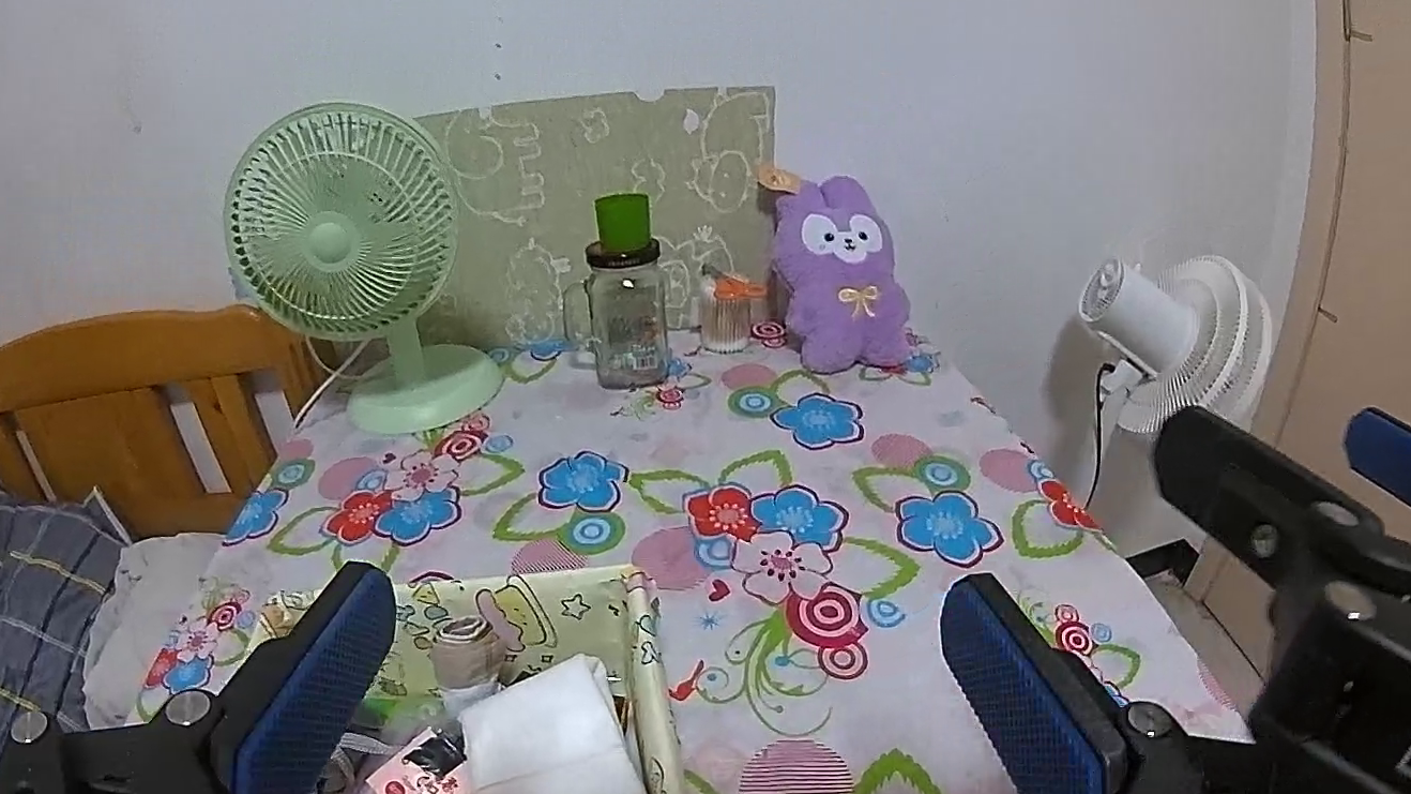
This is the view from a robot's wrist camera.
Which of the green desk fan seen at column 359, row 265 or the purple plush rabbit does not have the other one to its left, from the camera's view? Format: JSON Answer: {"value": "the green desk fan"}
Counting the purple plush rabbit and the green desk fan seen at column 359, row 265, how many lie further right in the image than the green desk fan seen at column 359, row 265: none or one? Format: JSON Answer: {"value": "one"}
